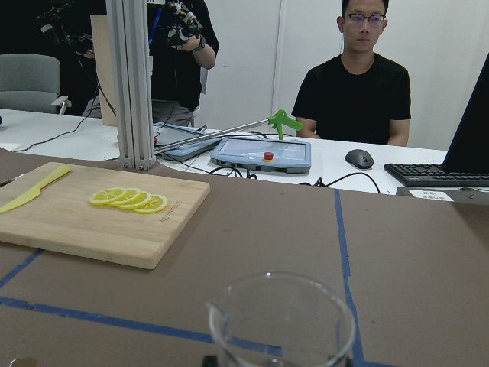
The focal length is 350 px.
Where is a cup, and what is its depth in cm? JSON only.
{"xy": [277, 319], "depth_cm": 37.6}
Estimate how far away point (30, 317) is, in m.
0.36
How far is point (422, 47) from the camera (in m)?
2.29
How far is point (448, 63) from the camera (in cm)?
230.3
